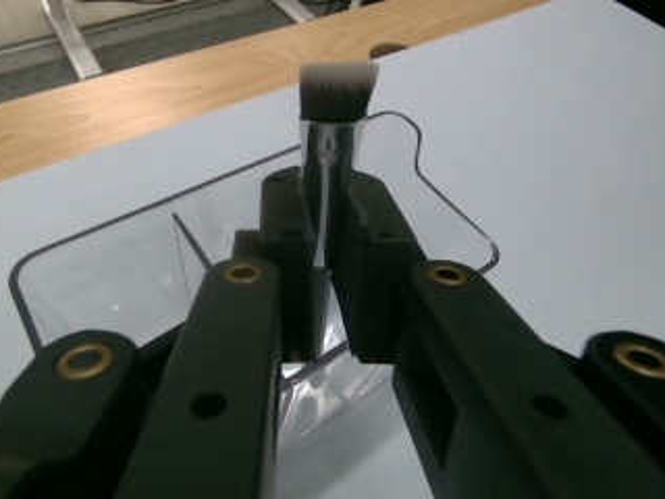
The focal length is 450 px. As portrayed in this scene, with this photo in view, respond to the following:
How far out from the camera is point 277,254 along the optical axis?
0.086 m

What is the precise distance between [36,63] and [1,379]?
58.03 inches

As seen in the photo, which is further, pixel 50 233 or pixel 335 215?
pixel 50 233

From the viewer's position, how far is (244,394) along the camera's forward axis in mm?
54

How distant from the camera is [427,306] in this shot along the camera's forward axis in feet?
0.239

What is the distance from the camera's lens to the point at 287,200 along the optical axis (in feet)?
0.329

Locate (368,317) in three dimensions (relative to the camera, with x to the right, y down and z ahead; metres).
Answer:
(0.007, 0.014, 0.091)

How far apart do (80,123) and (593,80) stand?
0.405 meters

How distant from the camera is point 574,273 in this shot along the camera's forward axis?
0.263 metres

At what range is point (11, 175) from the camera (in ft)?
0.858

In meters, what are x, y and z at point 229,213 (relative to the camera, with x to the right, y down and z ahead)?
(-0.033, -0.012, 0.140)

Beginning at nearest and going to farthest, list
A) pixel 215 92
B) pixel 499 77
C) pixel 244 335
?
pixel 244 335, pixel 215 92, pixel 499 77

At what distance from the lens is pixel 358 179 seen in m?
0.109

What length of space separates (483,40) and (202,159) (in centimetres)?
27.8

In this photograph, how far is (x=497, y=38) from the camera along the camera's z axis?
0.409 meters

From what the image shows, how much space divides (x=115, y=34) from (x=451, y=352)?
5.658ft

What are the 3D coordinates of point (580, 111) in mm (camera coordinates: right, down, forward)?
(188, -106, 360)

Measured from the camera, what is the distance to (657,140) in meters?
0.352

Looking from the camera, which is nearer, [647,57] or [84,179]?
[84,179]

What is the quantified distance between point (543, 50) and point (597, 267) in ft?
0.760

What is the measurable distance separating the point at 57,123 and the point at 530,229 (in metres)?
0.317

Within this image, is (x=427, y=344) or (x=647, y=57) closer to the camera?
(x=427, y=344)

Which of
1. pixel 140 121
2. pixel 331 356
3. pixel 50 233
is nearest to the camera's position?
pixel 331 356
